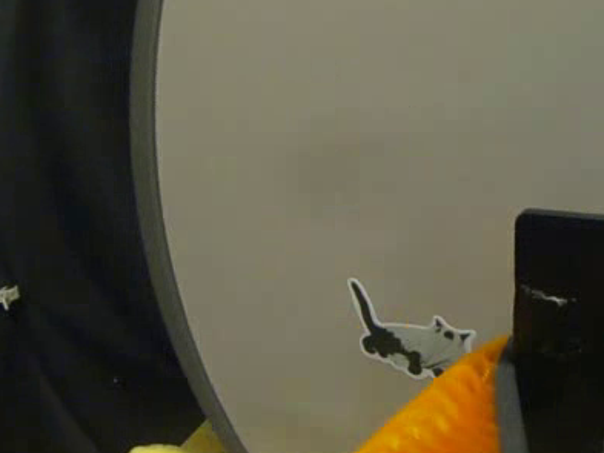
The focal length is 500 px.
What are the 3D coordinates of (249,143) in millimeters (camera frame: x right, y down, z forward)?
(-26, -42, 232)

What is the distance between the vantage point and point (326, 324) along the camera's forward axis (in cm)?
24.2

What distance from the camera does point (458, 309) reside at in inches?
7.77

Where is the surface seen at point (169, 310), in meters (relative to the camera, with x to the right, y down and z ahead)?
(-0.088, 0.060, 0.300)

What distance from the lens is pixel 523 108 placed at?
0.506 feet

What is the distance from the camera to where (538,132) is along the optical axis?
15.3cm

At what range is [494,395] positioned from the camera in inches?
4.31

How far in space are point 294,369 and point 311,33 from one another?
19.4 cm

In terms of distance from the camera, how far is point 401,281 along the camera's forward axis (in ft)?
0.685

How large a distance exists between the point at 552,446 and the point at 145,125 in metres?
0.249

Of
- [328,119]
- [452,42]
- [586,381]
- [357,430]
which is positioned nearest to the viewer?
[586,381]

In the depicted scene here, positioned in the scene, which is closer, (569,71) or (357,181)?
(569,71)

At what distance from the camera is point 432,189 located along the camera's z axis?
0.611 ft

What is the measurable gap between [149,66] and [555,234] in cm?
22.7

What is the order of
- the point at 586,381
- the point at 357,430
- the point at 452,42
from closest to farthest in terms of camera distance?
1. the point at 586,381
2. the point at 452,42
3. the point at 357,430

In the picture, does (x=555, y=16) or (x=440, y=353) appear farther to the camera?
(x=440, y=353)

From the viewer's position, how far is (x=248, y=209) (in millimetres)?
244

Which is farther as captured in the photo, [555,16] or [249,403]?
[249,403]

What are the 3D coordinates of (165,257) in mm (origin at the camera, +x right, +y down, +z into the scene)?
(-83, 23, 285)

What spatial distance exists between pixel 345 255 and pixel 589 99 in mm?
128

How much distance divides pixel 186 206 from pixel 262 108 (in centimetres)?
7.8

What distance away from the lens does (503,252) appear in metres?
0.176

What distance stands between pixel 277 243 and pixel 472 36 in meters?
0.140
